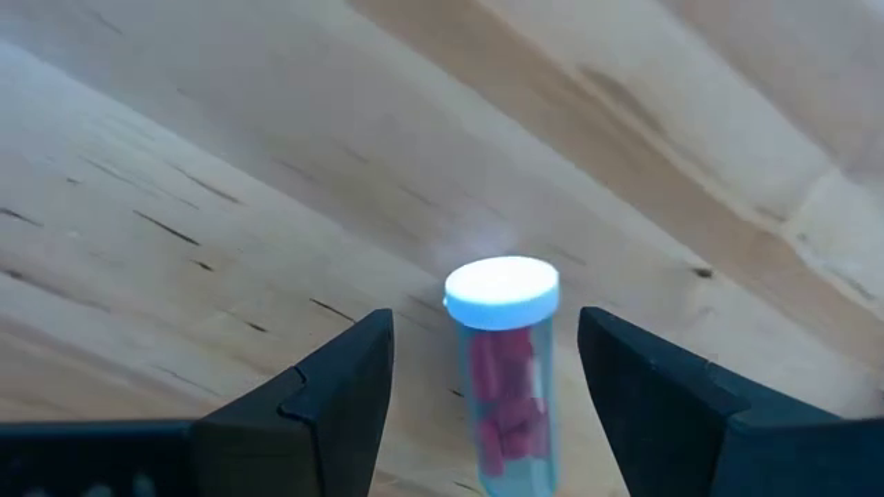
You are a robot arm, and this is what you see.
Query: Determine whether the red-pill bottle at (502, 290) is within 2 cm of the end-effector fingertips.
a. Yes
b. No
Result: a. Yes
